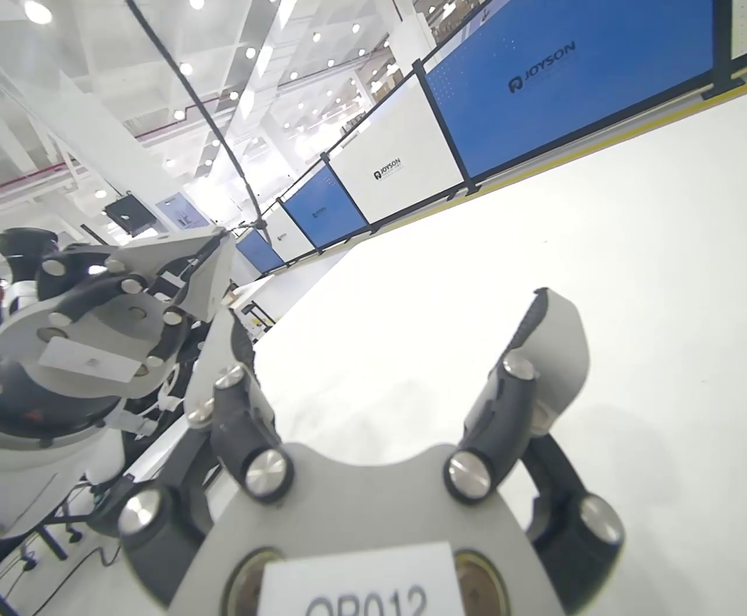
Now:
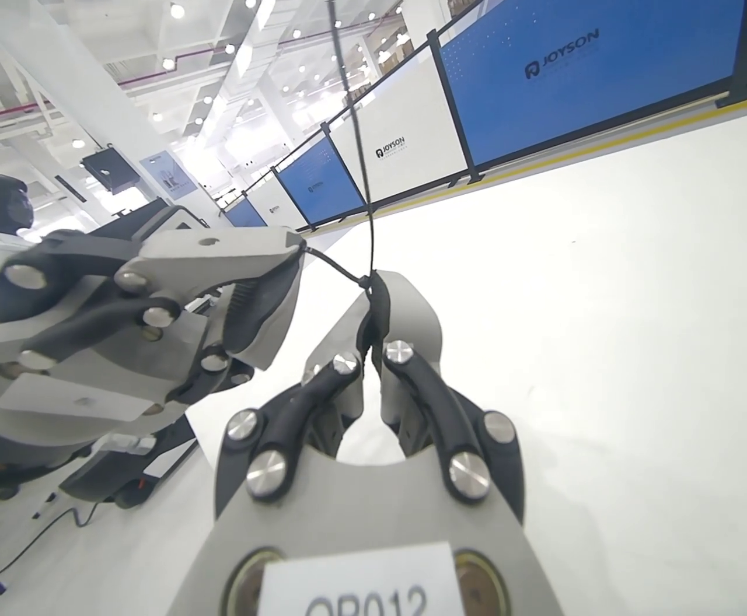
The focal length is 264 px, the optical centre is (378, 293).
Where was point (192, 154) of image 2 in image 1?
[203, 193]
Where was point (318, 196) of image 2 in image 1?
[322, 220]
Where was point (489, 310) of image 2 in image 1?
[474, 308]
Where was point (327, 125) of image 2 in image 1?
[326, 154]
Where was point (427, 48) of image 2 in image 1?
[414, 75]
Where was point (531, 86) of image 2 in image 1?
[515, 99]
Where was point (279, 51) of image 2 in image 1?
[279, 92]
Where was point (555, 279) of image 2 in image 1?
[531, 275]
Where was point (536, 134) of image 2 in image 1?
[527, 142]
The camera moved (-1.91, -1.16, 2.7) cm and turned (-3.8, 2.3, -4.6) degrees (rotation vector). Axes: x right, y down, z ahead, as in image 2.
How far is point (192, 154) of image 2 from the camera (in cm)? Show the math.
Match in image 1: (203, 193)
Lens distortion: small
Corrected for the turn = (203, 193) rotated by (3.8, -2.3, 4.6) degrees = (192, 154)
Parallax in x = 192 - 192 = 0 px, too small to triangulate
Depth ≈ 675.1 cm
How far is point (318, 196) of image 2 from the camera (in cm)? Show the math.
Match in image 1: (322, 220)
Lens distortion: small
Corrected for the turn = (322, 220) rotated by (3.8, -2.3, 4.6) degrees = (316, 195)
Parallax in x = 316 - 318 = -2 px, too small to triangulate
Depth ≈ 348.3 cm
